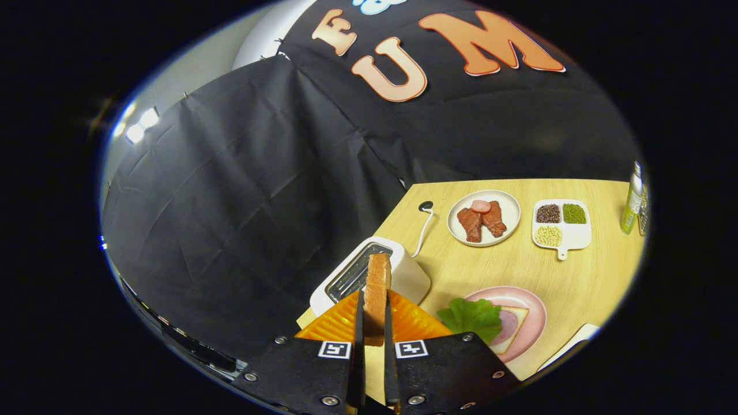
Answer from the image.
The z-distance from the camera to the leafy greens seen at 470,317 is 25 cm.
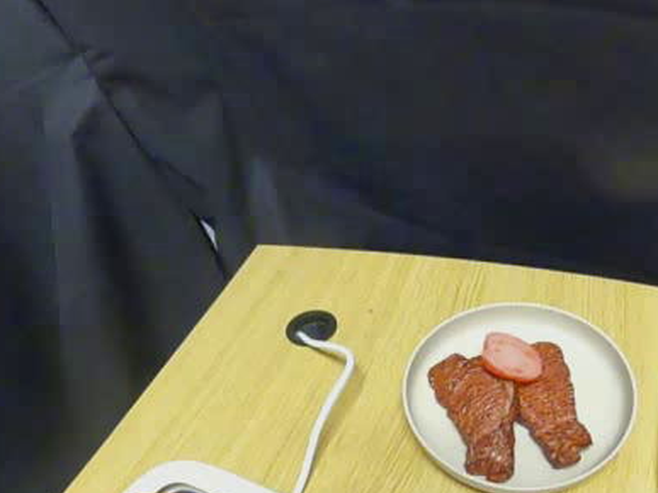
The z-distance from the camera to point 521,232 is 74 cm.
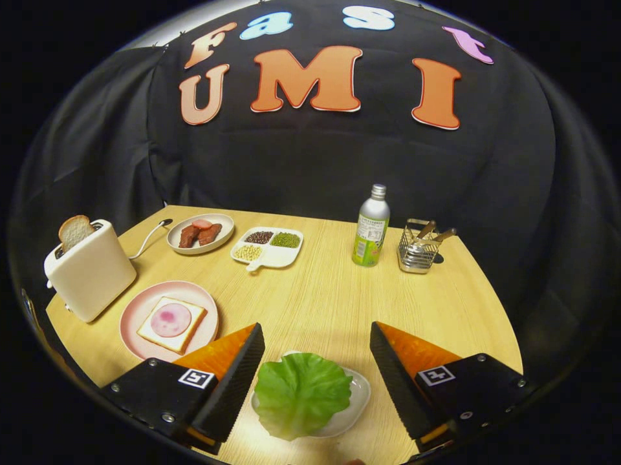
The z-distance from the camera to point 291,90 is 54 cm.
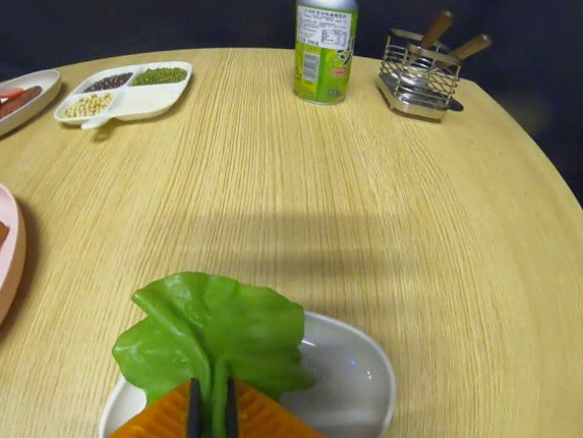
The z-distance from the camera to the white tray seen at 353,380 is 16 cm.
